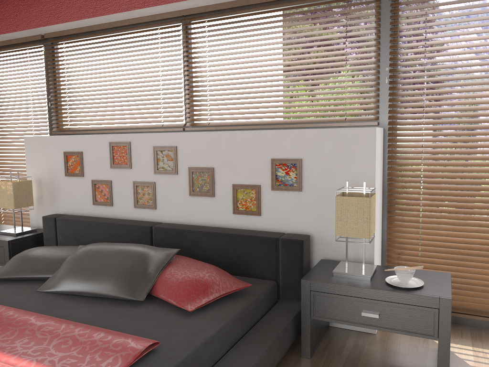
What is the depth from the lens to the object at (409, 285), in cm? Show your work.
Edges: (385, 280), (424, 284)
Actual size across the line of sight ≈ 19.2 cm
Size in the image = √((424 − 385)² + (284 − 280)²) = 39 px
Focal length ≈ 420 px
Distance = focal length × actual size ÷ size in the image = 420 × 19.2 ÷ 39 = 206.8 cm
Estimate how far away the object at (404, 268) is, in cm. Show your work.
Edges: (384, 269), (423, 267)
Actual size across the line of sight ≈ 19.1 cm
Size in the image = √((423 − 384)² + (269 − 267)²) = 39 px
Distance = focal length × actual size ÷ size in the image = 420 × 19.1 ÷ 39 = 205.7 cm
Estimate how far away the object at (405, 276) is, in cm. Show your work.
Edges: (394, 271), (415, 271)
Actual size across the line of sight ≈ 10.1 cm
Size in the image = 415 − 394 = 21 px
Distance = focal length × actual size ÷ size in the image = 420 × 10.1 ÷ 21 = 202.0 cm
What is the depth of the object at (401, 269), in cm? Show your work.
Edges: (384, 270), (423, 267)
Actual size across the line of sight ≈ 19.1 cm
Size in the image = √((423 − 384)² + (270 − 267)²) = 39 px
Distance = focal length × actual size ÷ size in the image = 420 × 19.1 ÷ 39 = 205.7 cm
